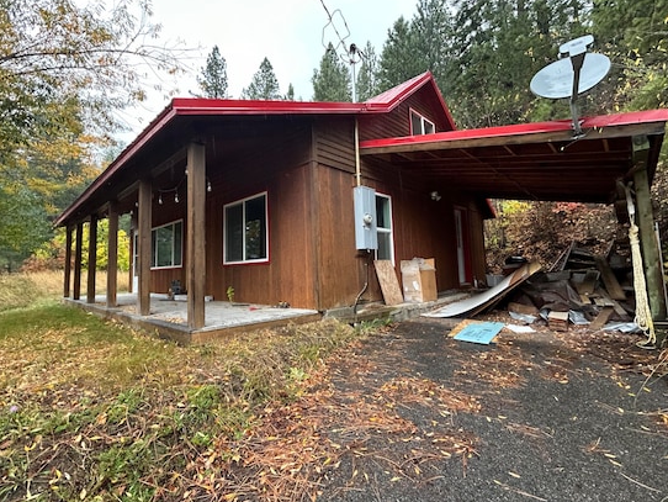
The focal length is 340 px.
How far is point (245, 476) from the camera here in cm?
186

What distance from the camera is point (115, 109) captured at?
21.5ft

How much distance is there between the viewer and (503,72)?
11962mm

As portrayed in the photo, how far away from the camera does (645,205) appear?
12.8 feet

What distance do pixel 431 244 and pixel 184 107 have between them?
20.0ft

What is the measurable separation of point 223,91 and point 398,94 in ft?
79.5

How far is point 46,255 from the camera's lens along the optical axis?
56.0 ft

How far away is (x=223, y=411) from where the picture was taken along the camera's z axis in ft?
8.00

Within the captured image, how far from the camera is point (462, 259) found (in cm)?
955

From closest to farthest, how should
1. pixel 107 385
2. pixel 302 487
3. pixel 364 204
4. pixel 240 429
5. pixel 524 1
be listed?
pixel 302 487
pixel 240 429
pixel 107 385
pixel 364 204
pixel 524 1

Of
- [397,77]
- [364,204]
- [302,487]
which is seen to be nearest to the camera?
[302,487]

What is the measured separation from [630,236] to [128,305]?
8.24 meters

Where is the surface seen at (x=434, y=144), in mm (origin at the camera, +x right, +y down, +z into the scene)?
(1472, -1576, 4992)

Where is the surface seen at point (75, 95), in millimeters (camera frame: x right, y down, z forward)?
(-4834, -2914, 6062)

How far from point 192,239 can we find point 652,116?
16.3ft

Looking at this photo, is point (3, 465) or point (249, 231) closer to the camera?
point (3, 465)

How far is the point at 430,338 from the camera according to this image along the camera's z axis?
4521 mm

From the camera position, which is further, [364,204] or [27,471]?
[364,204]

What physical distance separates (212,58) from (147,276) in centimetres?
2753

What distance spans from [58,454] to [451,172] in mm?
6910

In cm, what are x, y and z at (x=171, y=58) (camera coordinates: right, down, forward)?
(-297, -353, 597)

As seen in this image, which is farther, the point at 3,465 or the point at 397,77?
the point at 397,77

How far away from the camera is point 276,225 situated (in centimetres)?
570
